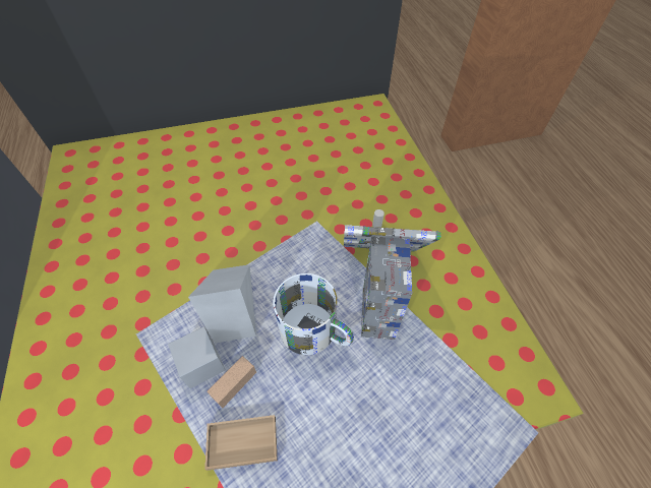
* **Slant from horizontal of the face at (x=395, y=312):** 90 deg
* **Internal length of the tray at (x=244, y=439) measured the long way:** 3.0 inches
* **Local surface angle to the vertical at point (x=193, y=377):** 0 deg
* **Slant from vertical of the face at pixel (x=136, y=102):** 0 deg
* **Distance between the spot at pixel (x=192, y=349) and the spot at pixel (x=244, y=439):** 4.9 inches
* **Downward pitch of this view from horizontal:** 54 deg
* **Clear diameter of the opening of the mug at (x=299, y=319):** 3.0 inches
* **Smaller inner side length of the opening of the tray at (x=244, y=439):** 1.7 inches
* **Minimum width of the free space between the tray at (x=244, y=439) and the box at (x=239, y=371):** 0.7 inches
